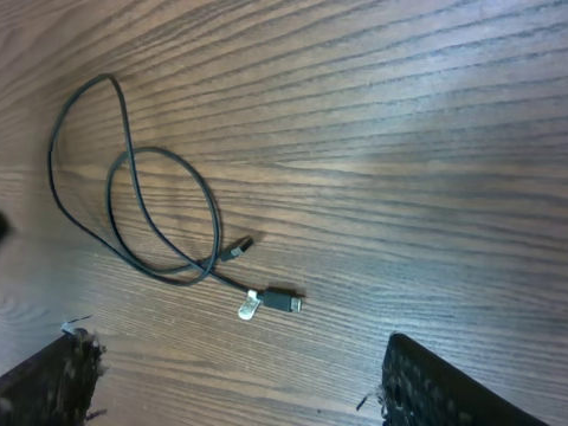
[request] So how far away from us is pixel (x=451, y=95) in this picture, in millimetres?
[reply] 188 millimetres
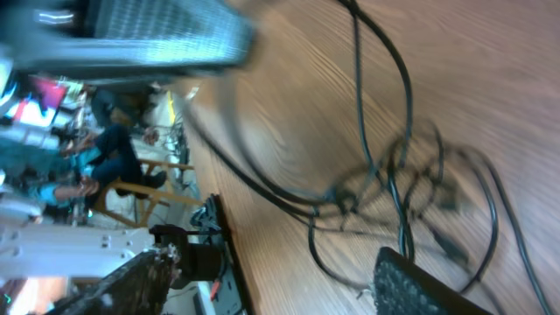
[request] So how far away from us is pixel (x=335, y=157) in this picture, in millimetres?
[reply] 443 millimetres
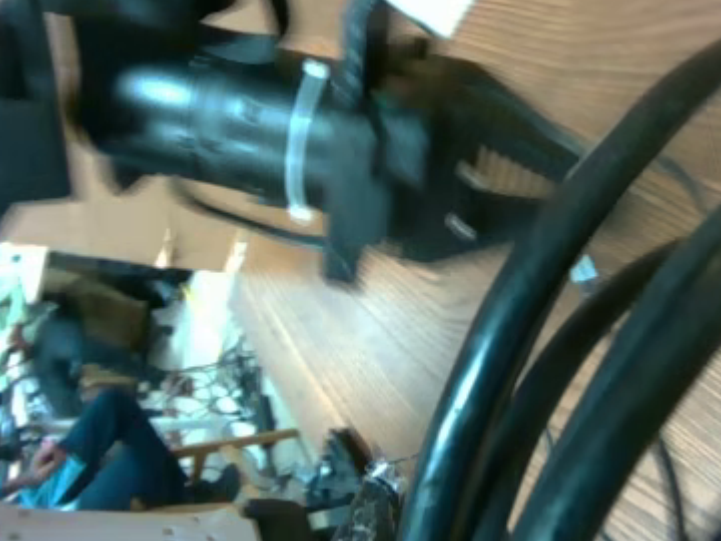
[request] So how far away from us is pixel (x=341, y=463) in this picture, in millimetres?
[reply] 664 millimetres
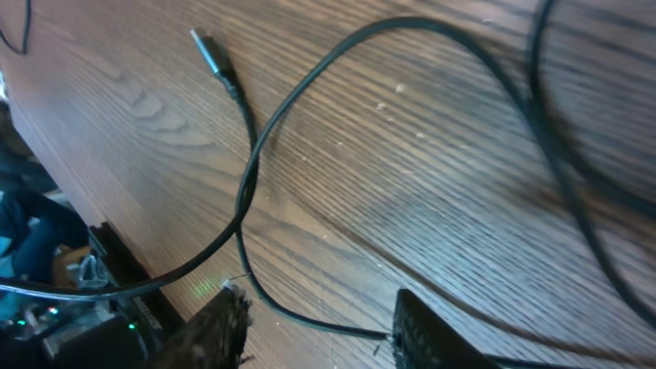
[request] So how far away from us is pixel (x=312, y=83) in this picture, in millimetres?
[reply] 156 millimetres
